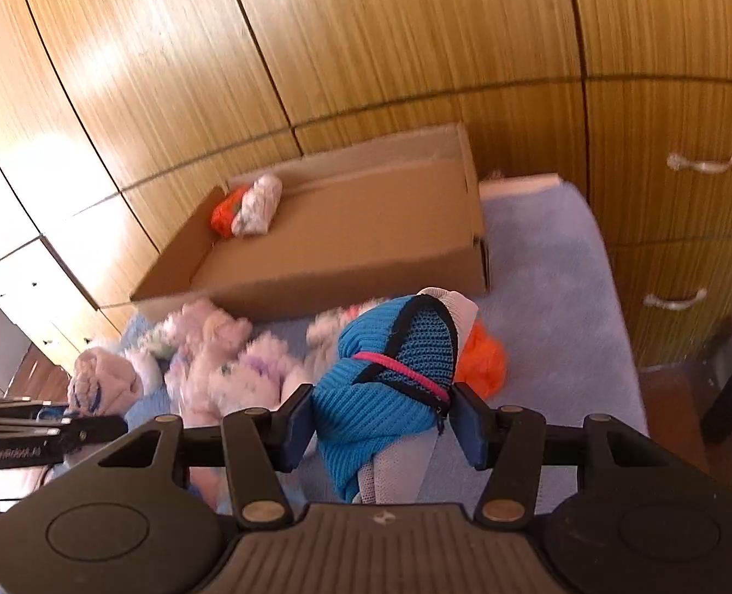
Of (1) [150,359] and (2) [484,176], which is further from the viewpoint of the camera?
(2) [484,176]

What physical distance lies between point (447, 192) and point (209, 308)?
22.7 cm

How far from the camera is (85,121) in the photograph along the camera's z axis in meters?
0.443

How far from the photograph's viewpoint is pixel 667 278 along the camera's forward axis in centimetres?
47.1

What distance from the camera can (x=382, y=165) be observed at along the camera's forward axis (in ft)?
1.391

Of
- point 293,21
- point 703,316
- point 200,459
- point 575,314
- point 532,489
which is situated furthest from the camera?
point 703,316

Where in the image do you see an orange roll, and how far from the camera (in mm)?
[481,358], 184 mm

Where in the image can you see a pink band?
(402, 366)

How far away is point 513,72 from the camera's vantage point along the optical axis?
1.118 feet

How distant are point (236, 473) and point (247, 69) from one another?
17.13 inches

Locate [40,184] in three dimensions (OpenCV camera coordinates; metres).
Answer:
(-0.582, -0.201, 0.538)

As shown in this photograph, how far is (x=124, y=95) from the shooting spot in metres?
0.413

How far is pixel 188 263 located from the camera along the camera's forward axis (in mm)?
389

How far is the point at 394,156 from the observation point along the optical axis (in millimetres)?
417

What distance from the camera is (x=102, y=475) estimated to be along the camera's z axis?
5.8 centimetres

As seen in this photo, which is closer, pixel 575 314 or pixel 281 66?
pixel 575 314

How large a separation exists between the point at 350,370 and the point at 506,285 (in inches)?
6.52

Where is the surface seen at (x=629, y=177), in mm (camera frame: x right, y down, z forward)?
(304, -140, 388)

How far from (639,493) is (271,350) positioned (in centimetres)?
20.4
